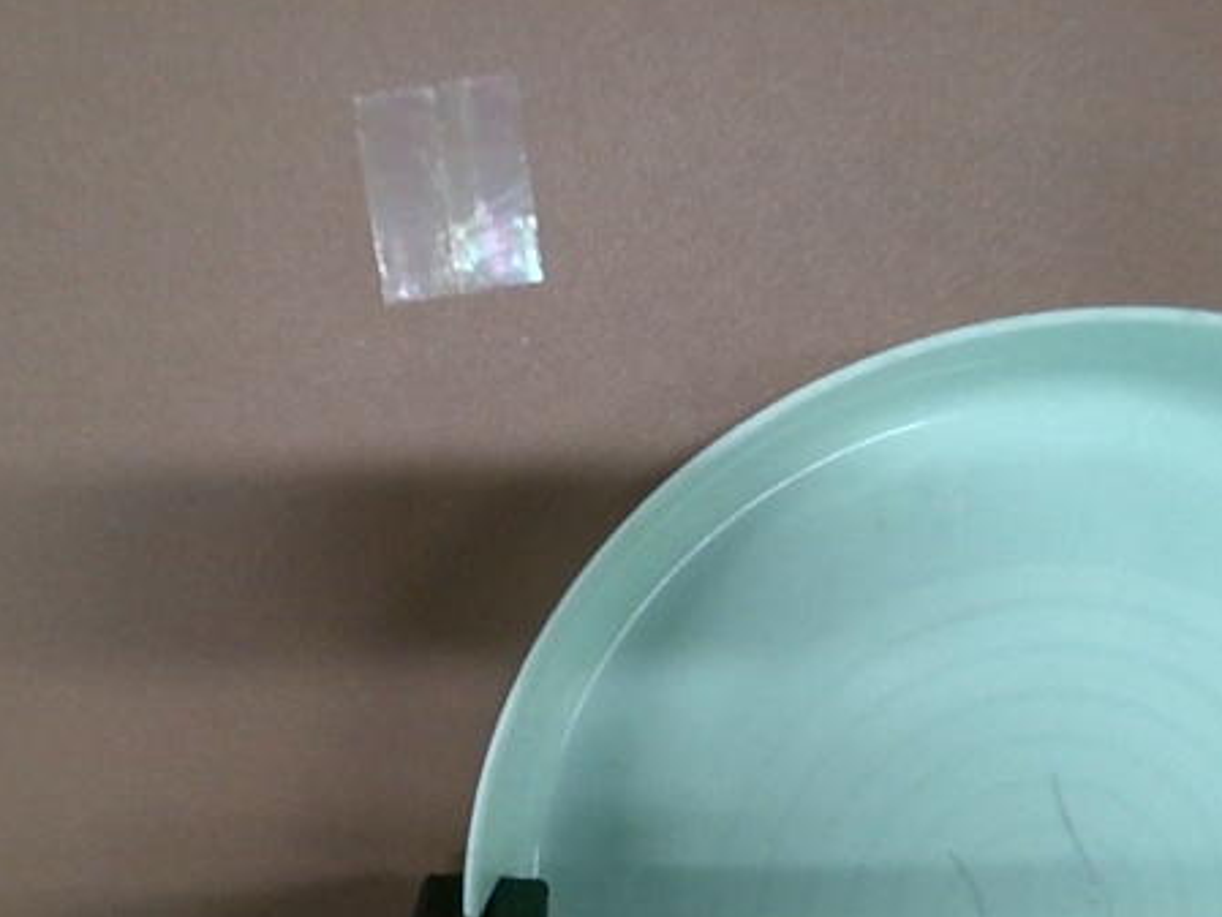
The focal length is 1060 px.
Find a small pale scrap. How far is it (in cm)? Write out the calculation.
Location: (444, 151)
Endpoints: (434, 88), (463, 292)
Size in pixels = √((463 − 434)² + (292 − 88)²) = 206 px
Physical size ≈ 2.9 cm
Depth = focal length × physical size / size in pixels = 1060 × 2.9 / 206 = 14.9 cm
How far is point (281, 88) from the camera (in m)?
0.15
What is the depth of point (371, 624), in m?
0.16
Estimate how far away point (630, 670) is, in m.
0.15
